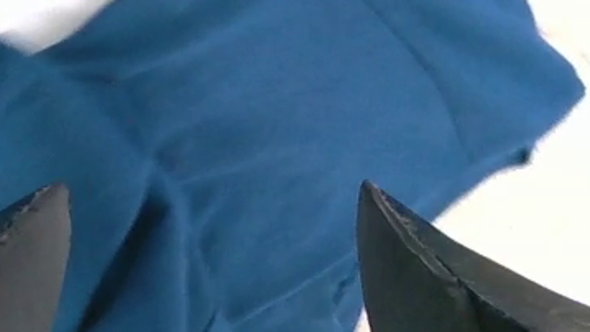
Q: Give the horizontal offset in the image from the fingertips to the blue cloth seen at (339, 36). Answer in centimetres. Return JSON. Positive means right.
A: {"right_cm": 4.6}
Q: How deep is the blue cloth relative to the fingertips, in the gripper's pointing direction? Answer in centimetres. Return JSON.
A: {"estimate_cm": 10.7}
